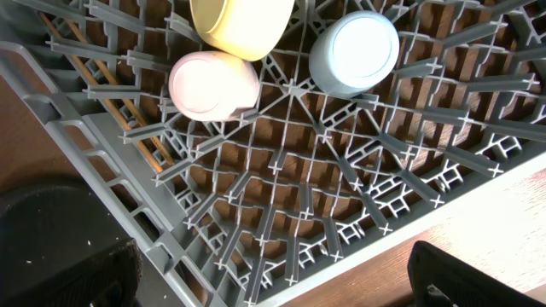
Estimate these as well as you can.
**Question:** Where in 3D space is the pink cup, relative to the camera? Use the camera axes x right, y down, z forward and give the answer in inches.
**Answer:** (-1.9, -2.3, 9.1)

